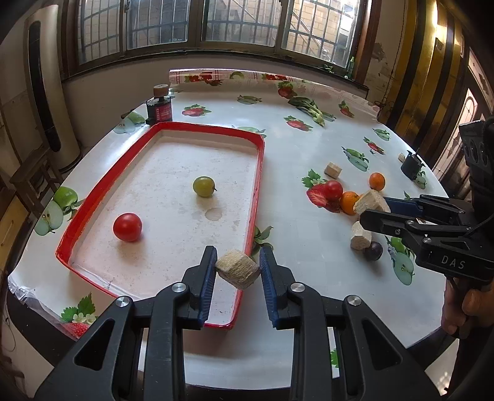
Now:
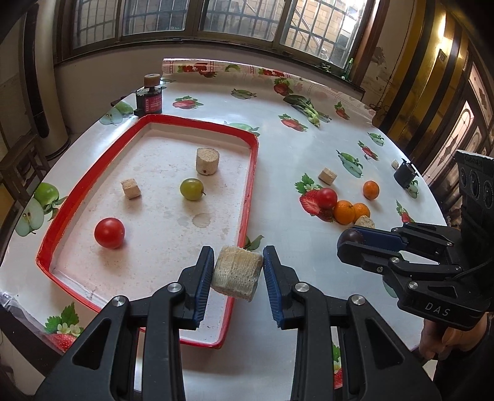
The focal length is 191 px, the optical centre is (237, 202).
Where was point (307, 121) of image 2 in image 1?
[312, 121]
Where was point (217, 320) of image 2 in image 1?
[229, 306]
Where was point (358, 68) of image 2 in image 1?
[360, 66]
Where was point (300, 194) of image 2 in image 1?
[307, 188]
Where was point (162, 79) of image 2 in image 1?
[170, 90]
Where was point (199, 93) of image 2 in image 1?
[206, 101]
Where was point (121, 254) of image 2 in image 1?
[138, 247]
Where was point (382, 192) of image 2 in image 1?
[389, 183]
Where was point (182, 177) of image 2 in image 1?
[194, 176]
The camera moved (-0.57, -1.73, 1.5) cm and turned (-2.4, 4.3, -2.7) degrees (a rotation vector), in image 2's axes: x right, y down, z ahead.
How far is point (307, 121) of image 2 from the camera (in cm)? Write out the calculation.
Match in image 1: (312, 121)
Lens distortion: too large to triangulate
Depth by eye: about 47.3 cm
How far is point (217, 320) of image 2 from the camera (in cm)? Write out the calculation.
Match in image 1: (229, 306)
Lens distortion: too large to triangulate
Depth by eye: about 14.7 cm
